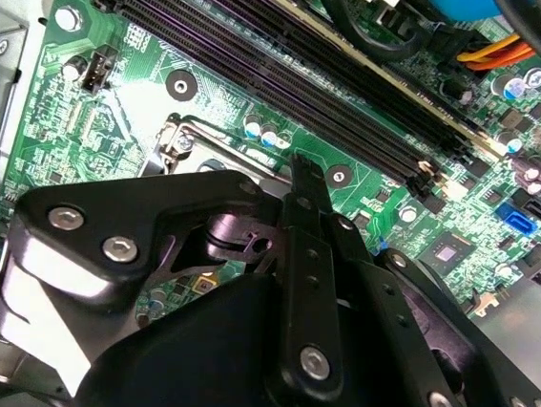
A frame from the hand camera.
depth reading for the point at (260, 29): 0.130 metres
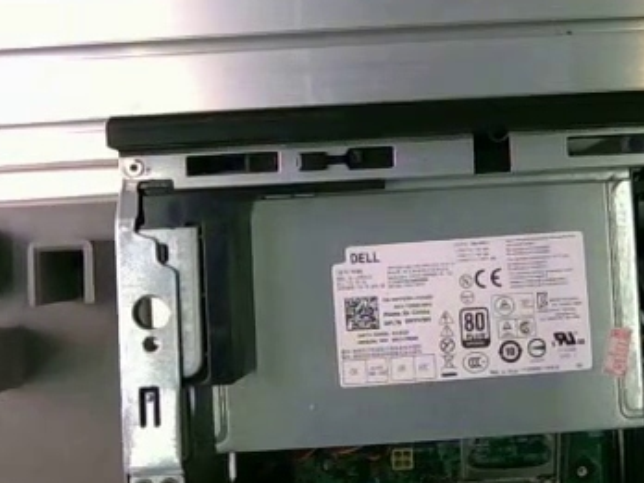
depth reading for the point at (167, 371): 0.215 metres
